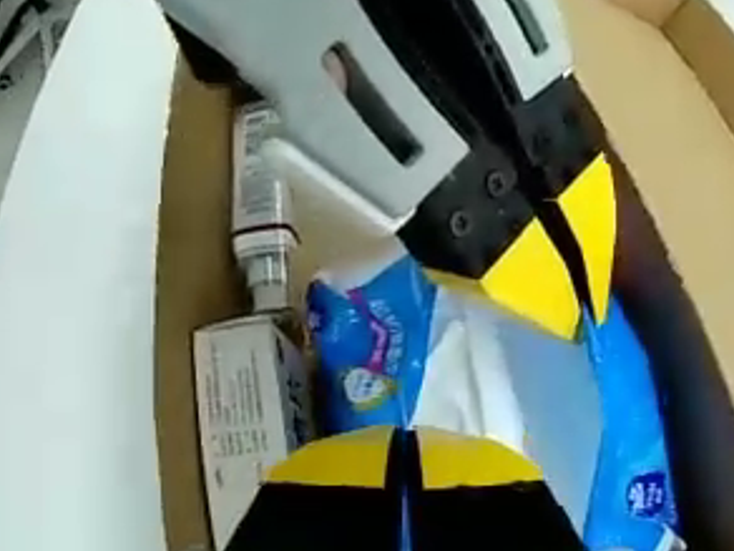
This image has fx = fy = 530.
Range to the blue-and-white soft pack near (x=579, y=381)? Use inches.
around 5.3 in
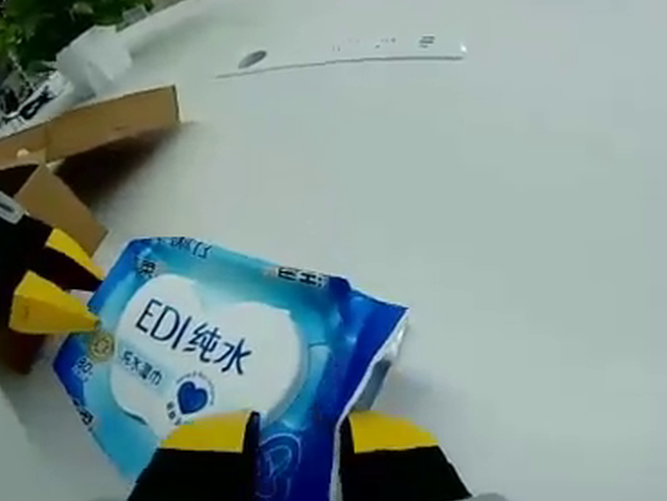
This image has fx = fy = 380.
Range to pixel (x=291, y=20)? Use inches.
around 18.4 in
